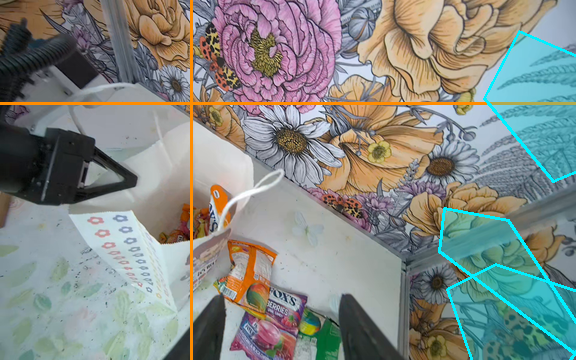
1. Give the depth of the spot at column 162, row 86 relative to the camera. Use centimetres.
73.4 centimeters.
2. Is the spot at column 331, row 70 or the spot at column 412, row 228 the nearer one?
The spot at column 331, row 70.
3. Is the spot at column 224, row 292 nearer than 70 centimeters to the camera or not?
Yes.
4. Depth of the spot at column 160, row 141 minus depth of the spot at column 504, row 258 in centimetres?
-17.5 centimeters.
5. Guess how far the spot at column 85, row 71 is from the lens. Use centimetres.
21.0 centimeters.
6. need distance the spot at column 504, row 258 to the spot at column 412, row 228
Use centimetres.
20.0 centimeters.
